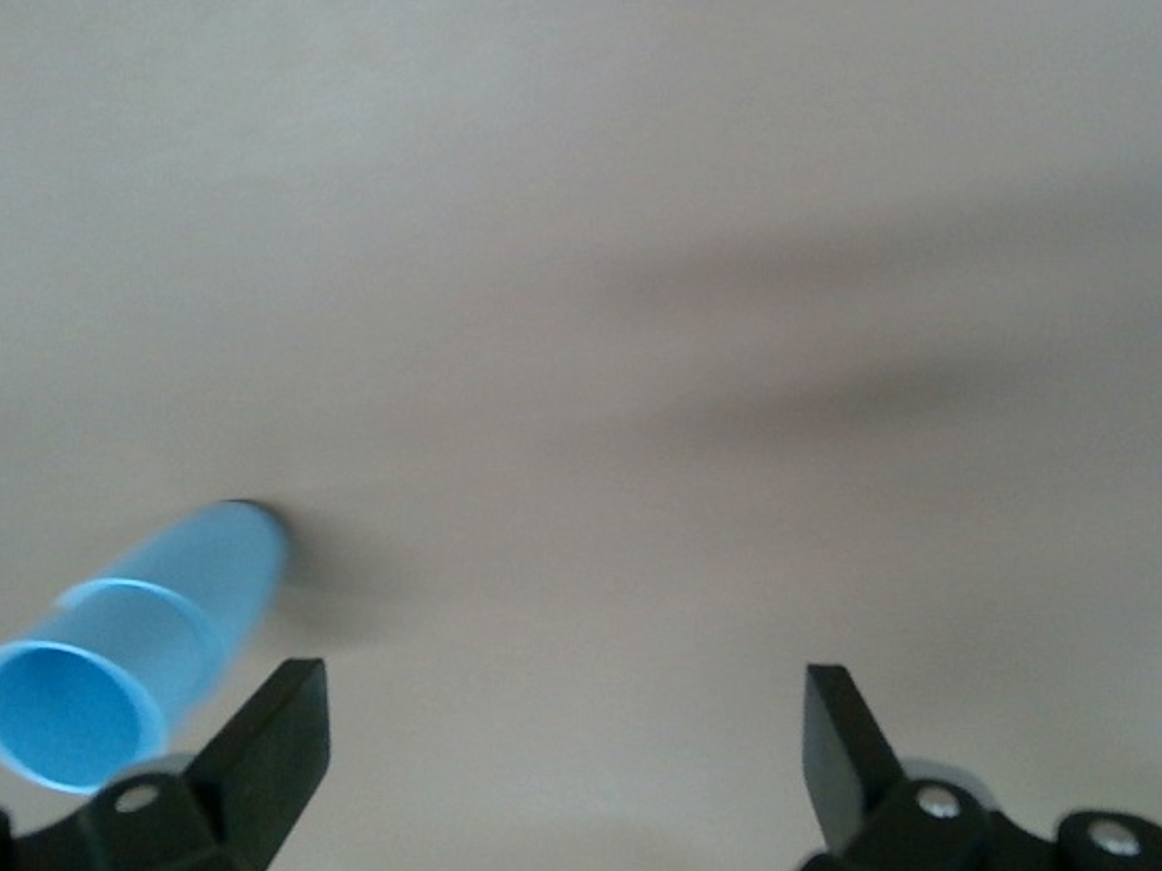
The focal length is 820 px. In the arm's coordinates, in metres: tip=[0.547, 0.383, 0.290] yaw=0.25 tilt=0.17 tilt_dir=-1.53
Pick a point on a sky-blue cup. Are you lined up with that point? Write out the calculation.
Sky-blue cup: pixel (85, 699)
Where the gripper would land: (619, 348)
Gap right in the picture ≈ -0.241 m
Gap up in the picture ≈ -0.132 m
Picture right, in the arm's axes = (cos(yaw), sin(yaw)) = (cos(0.25), sin(0.25)) = (0.969, 0.247)
Picture up, in the arm's axes = (-sin(yaw), cos(yaw)) = (-0.247, 0.969)
Move = gap right * picture right + gap up * picture up = -0.241 * (0.969, 0.247) + (-0.132) * (-0.247, 0.969) = (-0.201, -0.187) m
Target = tip + move = (0.547, 0.383) + (-0.201, -0.187) = (0.346, 0.196) m
Distance to move = sqrt((-0.201)^2 + (-0.187)^2) = 0.275 m
Lined up (within 0.02 m)? 0.275 >= 0.02, so no
